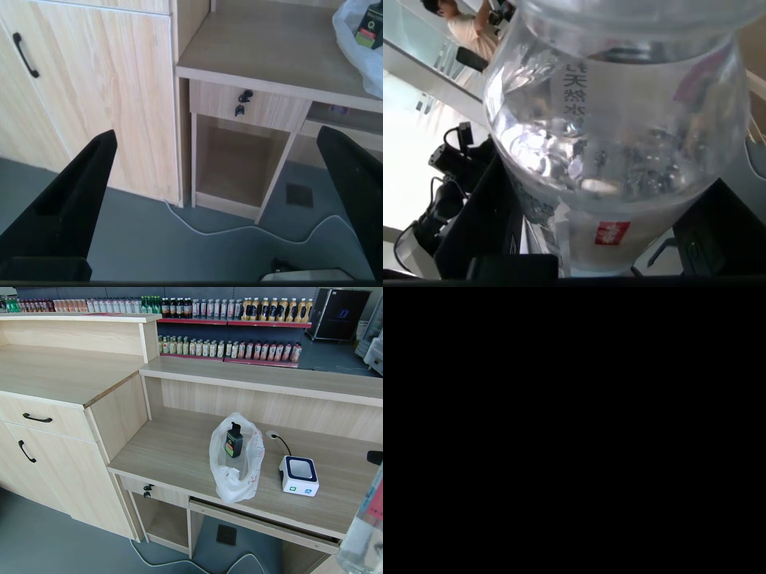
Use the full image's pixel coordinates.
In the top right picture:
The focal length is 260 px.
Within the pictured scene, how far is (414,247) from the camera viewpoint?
52.6 centimetres

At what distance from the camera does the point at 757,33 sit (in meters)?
0.57

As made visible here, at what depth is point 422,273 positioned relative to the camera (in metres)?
0.52

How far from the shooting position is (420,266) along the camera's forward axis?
52.3 cm

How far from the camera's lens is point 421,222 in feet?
1.76

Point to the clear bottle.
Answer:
(616, 159)
